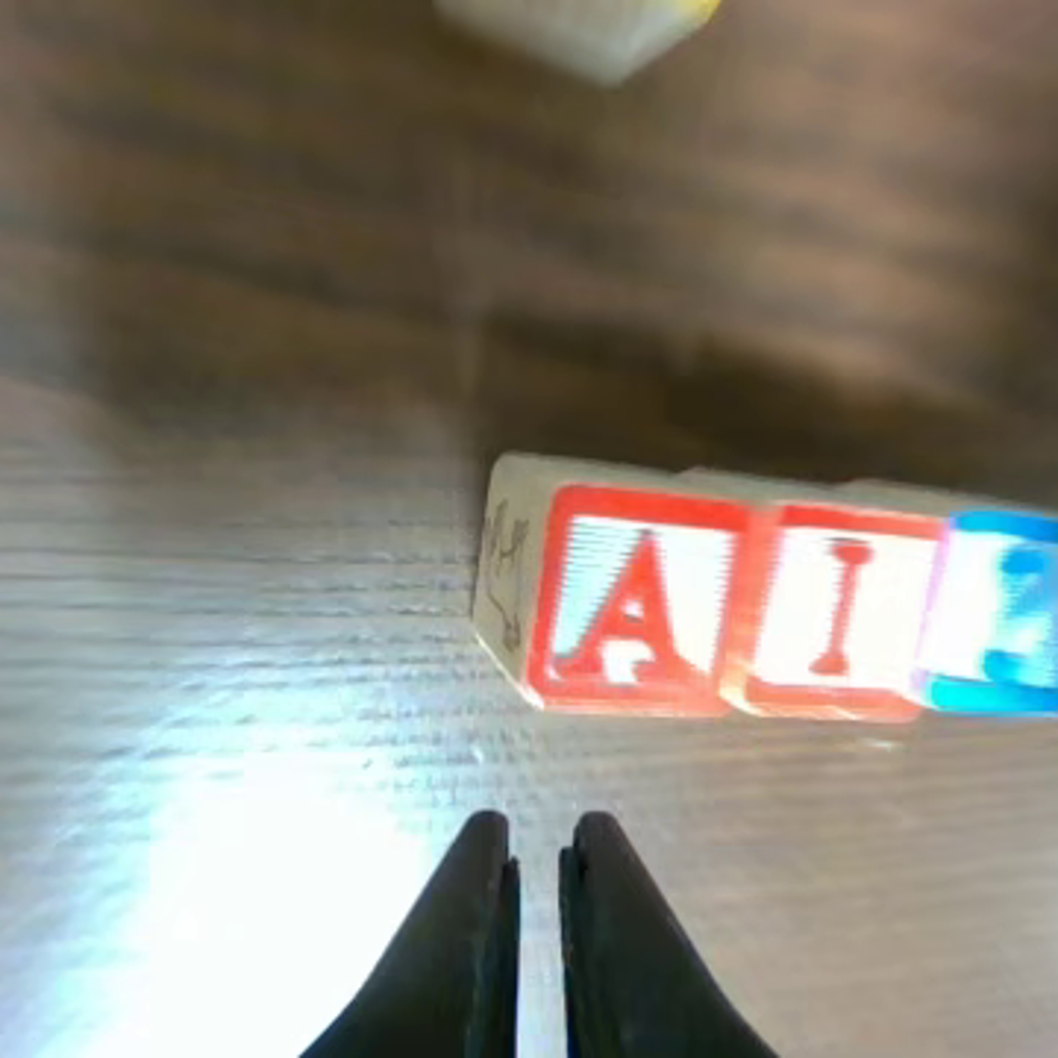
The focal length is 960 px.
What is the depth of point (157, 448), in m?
0.13
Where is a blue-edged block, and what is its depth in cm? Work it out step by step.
Location: (1018, 615)
Endpoints: (1007, 712), (1029, 517)
Size in the image = √((1029 - 1007)² + (712 - 517)²) = 196 px
Actual size ≈ 3.0 cm
Distance from the camera = focal length × actual size / size in the image = 960 × 3.0 / 196 = 14.7 cm
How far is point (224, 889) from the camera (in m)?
0.15
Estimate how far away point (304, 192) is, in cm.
13.1
